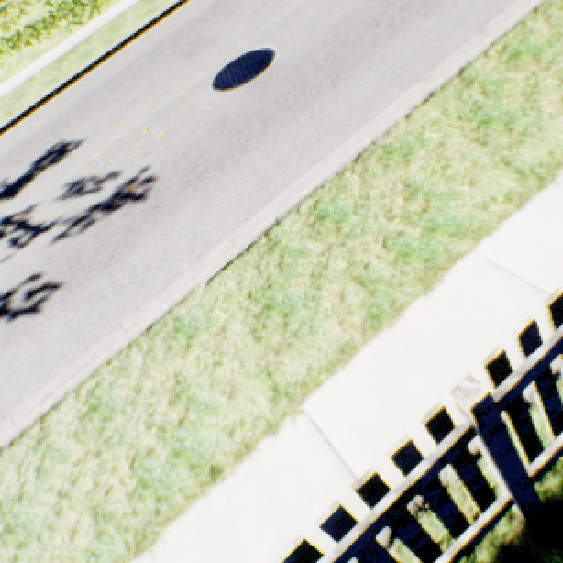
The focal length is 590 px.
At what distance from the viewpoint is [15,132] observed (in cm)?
1217

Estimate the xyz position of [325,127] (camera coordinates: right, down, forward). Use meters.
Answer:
(0.54, -1.85, 6.82)

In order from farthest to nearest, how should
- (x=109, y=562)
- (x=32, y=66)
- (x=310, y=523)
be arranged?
(x=32, y=66) → (x=109, y=562) → (x=310, y=523)

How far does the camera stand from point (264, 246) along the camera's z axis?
225 inches

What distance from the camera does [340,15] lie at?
8.65 metres

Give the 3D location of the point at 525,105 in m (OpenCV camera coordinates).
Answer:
(2.29, -1.66, 5.24)

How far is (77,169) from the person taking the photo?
30.7 ft

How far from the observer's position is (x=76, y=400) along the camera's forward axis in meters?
5.57

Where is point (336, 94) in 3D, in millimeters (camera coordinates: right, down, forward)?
(708, -2377, 7193)

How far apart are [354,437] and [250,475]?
789mm

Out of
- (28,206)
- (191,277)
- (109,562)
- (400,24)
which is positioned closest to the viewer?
(109,562)

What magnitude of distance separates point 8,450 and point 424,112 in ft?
16.8

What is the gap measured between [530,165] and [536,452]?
258cm

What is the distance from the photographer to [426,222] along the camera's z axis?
4895mm

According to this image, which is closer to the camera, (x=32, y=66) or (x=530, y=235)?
(x=530, y=235)

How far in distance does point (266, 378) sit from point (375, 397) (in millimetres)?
941

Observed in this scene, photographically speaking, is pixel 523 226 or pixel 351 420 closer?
pixel 351 420

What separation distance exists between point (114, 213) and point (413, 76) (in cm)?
420

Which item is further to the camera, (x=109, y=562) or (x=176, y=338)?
(x=176, y=338)

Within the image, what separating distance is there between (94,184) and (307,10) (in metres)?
4.46

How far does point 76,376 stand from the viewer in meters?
5.80

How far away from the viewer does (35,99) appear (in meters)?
12.7

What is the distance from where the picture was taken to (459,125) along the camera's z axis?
5.50 meters
